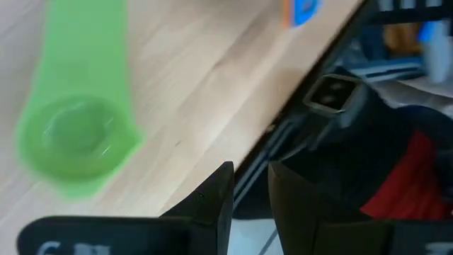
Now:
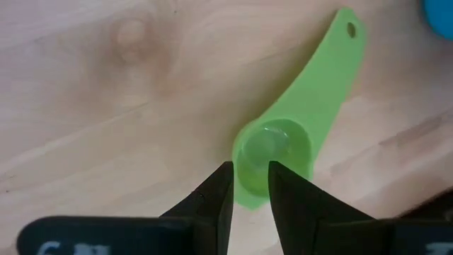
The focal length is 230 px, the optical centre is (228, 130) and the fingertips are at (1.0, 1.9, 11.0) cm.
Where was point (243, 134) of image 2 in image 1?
[18, 133]
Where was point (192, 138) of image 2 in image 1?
out of view
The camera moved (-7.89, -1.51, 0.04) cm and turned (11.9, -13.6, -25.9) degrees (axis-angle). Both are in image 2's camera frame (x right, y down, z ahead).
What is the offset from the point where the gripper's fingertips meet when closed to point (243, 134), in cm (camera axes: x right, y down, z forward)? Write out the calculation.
In image 1: (18, 133)
Lens distortion: small
With the camera's turn undone = (18, 133) rotated by (-11.9, 13.6, 25.9) degrees = (108, 109)
Parallax in x = 108 − 243 = -135 px
Pixels from centre = 108 − 228 = -120 px
Depth = (focal length × move right − pixels from centre × move ahead) ÷ parallax = (230 × (-7.89) − (-120) × 0.04) ÷ (-135) = (-1814.7 − (-4.8)) ÷ (-135) = -1809.9 ÷ (-135) = 13.4 cm
Right of the camera = (x − centre x) × depth ÷ focal length = (243 − 228) × 13.4 ÷ 230 = 0.9 cm
Down from the camera = (y − centre y) × depth ÷ focal length = (134 − 130) × 13.4 ÷ 230 = 0.2 cm
From the fingertips = (right, down, depth) − fingertips = (0.9, 0.2, 13.4) − (1.0, 1.9, 11.0) = (-0.1, -1.7, 2.4) cm
Would closing now pinch that exact spot? no
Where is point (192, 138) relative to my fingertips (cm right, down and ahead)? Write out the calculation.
In image 1: out of view, so can't triangulate
Estimated depth ≈ 14.8 cm
Right of the camera = (x − centre x) × depth ÷ focal length = (192 − 228) × 14.8 ÷ 230 = -2.3 cm
Down from the camera = (y − centre y) × depth ÷ focal length = (138 − 130) × 14.8 ÷ 230 = 0.5 cm
From the fingertips = (right, down, depth) − fingertips = (-2.3, 0.5, 14.8) − (1.0, 1.9, 11.0) = (-3.3, -1.4, 3.8) cm
Would closing now pinch that exact spot? no
